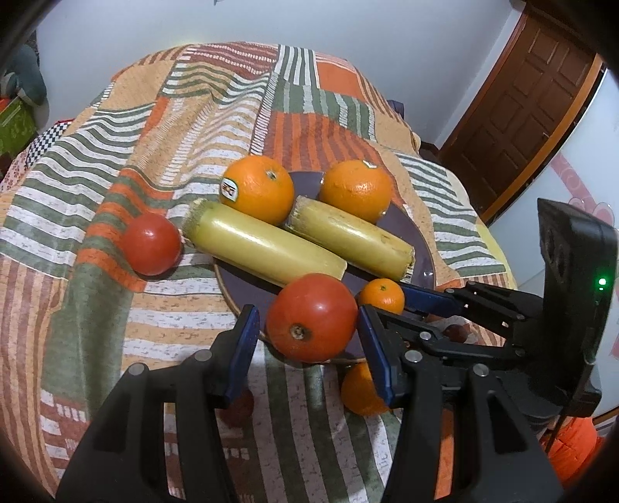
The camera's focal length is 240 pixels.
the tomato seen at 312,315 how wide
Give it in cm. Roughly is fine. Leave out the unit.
4

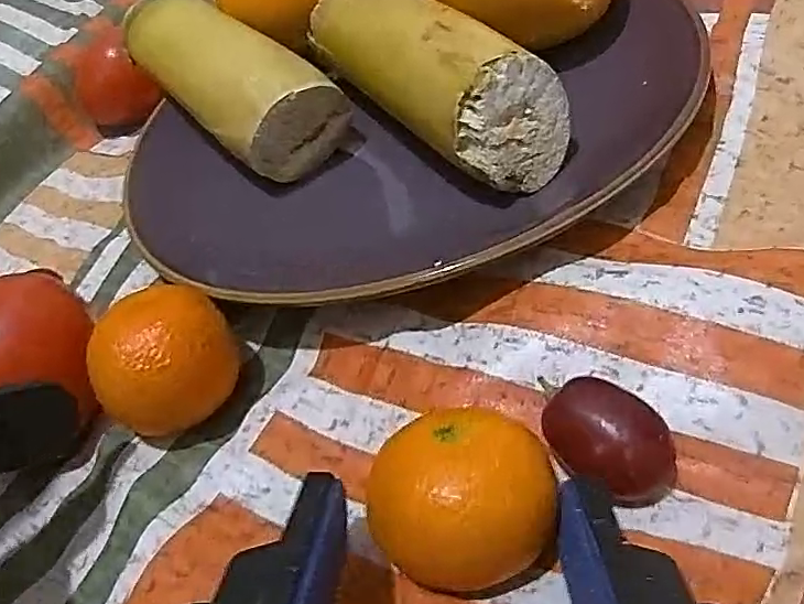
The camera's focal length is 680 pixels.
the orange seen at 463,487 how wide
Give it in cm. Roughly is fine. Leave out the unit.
3

